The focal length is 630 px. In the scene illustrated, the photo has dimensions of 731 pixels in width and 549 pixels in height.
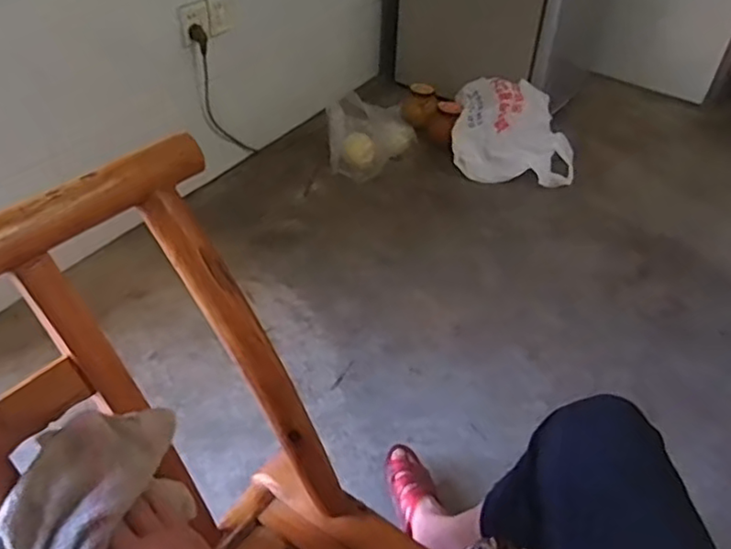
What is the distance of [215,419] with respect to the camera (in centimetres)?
117.4

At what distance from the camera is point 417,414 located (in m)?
1.171

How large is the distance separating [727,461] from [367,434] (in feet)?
2.198

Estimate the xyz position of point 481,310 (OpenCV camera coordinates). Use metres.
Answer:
(0.259, 0.080, 1.380)

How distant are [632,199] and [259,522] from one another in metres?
1.472

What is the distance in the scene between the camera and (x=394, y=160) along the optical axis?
1776 millimetres

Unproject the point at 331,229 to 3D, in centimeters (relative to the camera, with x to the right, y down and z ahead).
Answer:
(-8.4, -11.2, 158.3)

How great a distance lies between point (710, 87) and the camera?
2.210 m

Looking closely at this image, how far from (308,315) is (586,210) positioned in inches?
35.68

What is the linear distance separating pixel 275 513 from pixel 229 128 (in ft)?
4.221

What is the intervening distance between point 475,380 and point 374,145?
31.03 inches

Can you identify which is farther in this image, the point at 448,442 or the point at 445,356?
the point at 445,356

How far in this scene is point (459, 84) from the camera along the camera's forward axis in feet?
6.971

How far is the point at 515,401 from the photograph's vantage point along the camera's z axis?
4.006 feet

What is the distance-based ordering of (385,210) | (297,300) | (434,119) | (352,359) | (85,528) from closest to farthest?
1. (85,528)
2. (352,359)
3. (297,300)
4. (385,210)
5. (434,119)

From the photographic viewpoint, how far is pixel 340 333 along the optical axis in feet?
4.367

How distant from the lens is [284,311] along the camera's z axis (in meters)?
1.379

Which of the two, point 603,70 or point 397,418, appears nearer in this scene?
point 397,418

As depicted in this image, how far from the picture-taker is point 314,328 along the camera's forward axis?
1.342 meters

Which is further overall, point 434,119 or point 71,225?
point 434,119

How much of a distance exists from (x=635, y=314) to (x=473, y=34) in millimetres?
1089

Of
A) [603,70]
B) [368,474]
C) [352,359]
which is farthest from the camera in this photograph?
[603,70]

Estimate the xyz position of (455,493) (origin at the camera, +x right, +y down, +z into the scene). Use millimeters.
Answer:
(155, 377, 1072)
